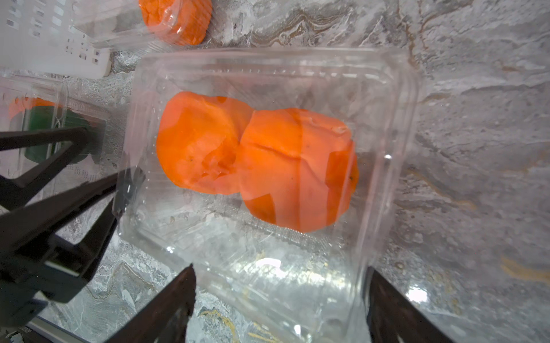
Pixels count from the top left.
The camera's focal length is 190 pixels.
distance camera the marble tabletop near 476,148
Along the camera's viewing axis, the marble tabletop near 476,148 is 0.115 metres out.
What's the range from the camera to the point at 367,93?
In this image, the depth of the point at 367,93 is roughly 0.140 metres.
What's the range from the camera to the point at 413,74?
Along the camera's viewing axis, the point at 413,74 is 0.129 metres out.
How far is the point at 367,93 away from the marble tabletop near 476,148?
As the crow flies, the point at 367,93 to the marble tabletop near 476,148 is 0.071 metres.
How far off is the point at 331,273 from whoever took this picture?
The z-distance from the camera to the point at 331,273 is 0.145 metres.
